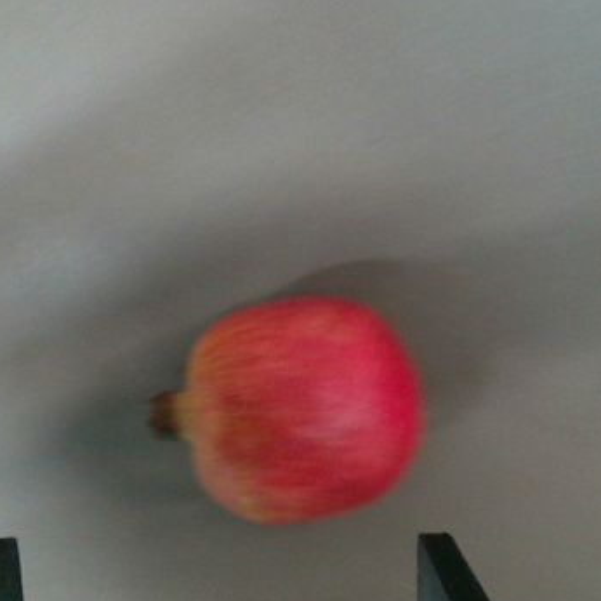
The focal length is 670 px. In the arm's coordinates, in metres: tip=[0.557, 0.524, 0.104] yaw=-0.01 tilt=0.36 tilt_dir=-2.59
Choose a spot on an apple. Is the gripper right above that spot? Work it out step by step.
Apple: pixel (304, 409)
Going straight down, the gripper lands at: (261, 477)
Gap right in the picture ≈ 0.011 m
Gap up in the picture ≈ 0.019 m
Picture right, in the arm's axes = (cos(yaw), sin(yaw)) = (cos(-0.01), sin(-0.01)) = (1.000, -0.010)
Picture up, in the arm's axes = (-sin(yaw), cos(yaw)) = (0.010, 1.000)
Move = gap right · picture right + gap up · picture up = 0.011 · (1.000, -0.010) + 0.019 · (0.010, 1.000) = (0.011, 0.019) m
Target = tip + move = (0.557, 0.524) + (0.011, 0.019) = (0.568, 0.543) m
Length of the move = √(0.011² + 0.019²) = 0.022 m
Lined up (within 0.02 m)? 0.022 ≥ 0.02, so no
